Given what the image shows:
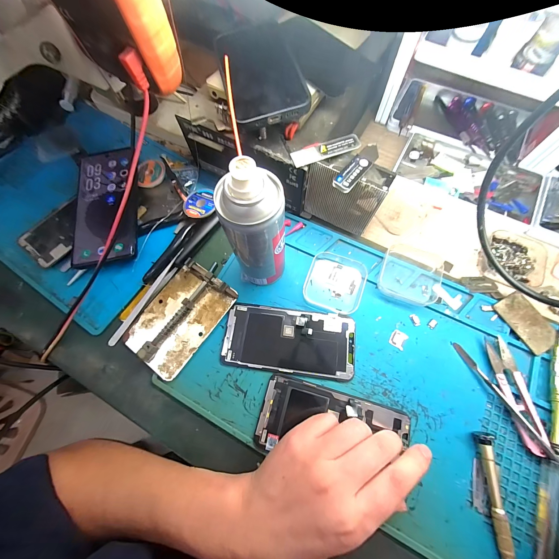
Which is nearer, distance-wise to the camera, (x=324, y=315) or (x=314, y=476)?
(x=314, y=476)

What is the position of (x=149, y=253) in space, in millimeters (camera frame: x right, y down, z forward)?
(-158, -31, 297)

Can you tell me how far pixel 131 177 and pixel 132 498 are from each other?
28.7 cm

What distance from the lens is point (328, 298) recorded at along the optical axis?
11.03 inches

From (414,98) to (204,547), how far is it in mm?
588

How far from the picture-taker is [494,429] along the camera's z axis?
23.3cm

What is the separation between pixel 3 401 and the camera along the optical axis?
89.4cm

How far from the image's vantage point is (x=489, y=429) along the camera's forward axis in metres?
0.233

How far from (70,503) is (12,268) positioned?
0.263m

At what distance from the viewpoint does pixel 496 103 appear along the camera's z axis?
36.6 centimetres

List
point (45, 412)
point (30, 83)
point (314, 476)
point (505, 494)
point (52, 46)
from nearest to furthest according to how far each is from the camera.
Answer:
1. point (314, 476)
2. point (505, 494)
3. point (52, 46)
4. point (30, 83)
5. point (45, 412)

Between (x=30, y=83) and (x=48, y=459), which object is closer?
(x=48, y=459)

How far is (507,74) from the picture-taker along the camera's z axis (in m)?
0.284

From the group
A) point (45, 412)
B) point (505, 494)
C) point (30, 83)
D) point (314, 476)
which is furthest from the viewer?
point (45, 412)

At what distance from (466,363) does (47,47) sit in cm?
52.0

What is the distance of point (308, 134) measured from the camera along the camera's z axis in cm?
25.7

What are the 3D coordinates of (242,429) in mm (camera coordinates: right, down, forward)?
(-36, 146, 238)

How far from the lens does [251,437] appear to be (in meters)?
0.235

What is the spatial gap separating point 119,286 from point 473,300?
406 millimetres

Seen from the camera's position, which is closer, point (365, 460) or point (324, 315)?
point (365, 460)

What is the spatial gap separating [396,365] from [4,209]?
1.786 feet

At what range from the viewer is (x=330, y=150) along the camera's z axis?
0.241 m

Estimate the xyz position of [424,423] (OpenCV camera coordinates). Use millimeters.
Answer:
(140, 140, 236)
